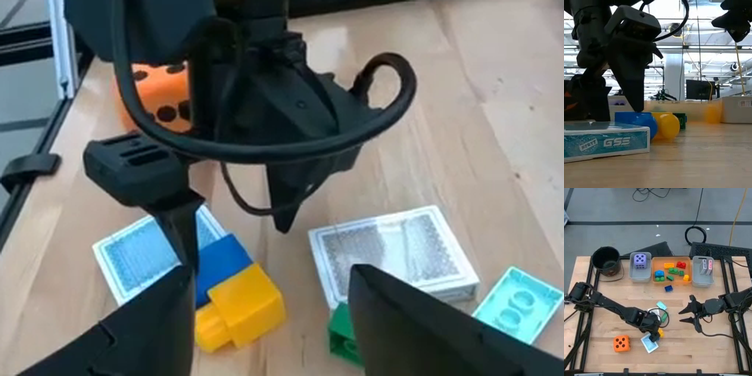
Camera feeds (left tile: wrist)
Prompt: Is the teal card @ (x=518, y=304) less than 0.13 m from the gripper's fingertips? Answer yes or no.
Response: no

